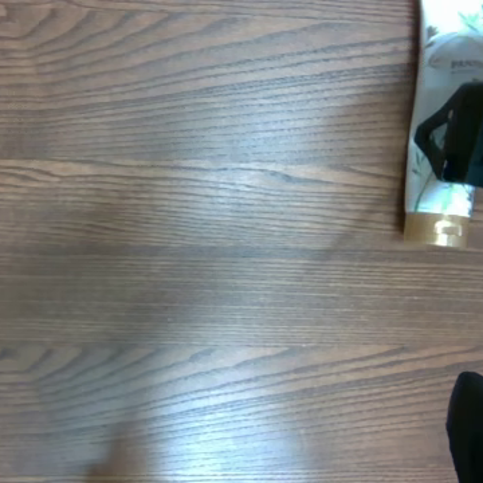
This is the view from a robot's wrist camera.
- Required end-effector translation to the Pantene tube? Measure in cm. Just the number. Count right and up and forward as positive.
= 21.2, 7.9, 33.9
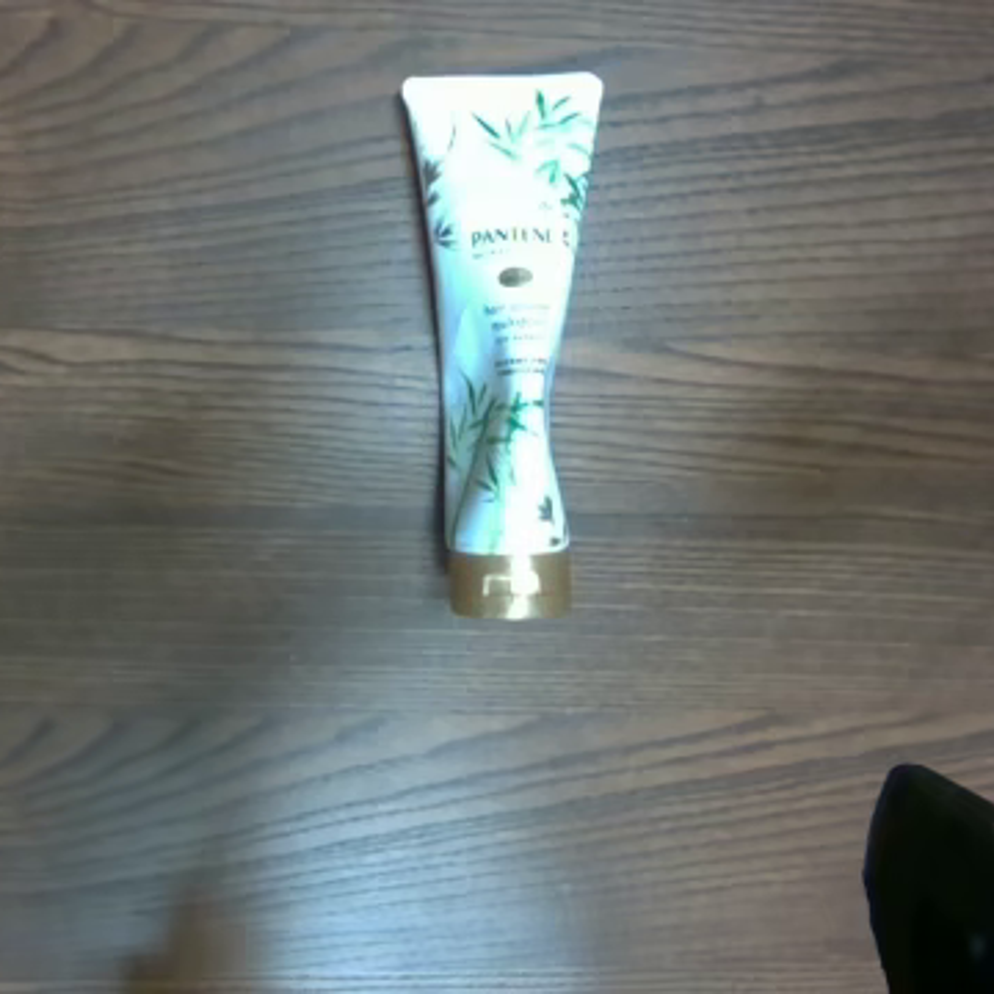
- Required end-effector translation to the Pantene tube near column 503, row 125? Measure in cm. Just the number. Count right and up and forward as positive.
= 4.8, 5.0, 30.2
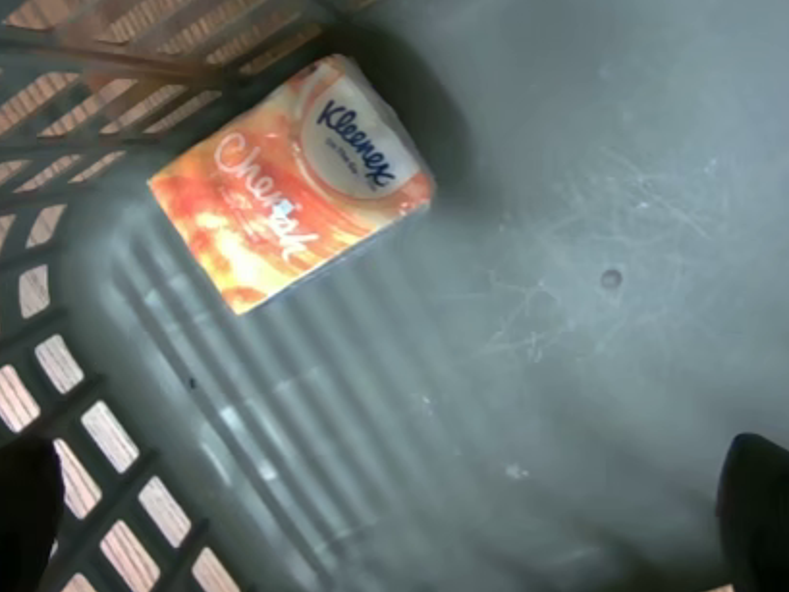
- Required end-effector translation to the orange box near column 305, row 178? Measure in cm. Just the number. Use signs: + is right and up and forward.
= -2.0, 1.1, 10.0
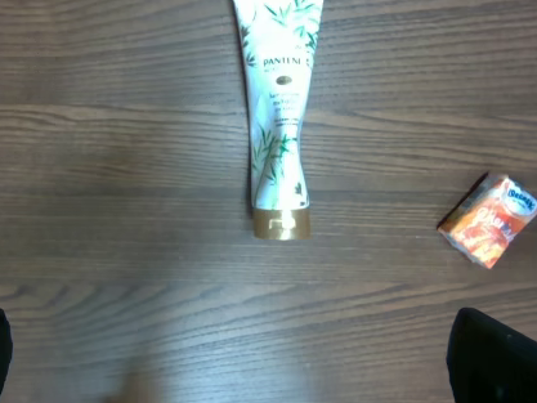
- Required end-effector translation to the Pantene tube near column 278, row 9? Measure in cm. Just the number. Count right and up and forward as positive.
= 4.8, 5.0, 30.2
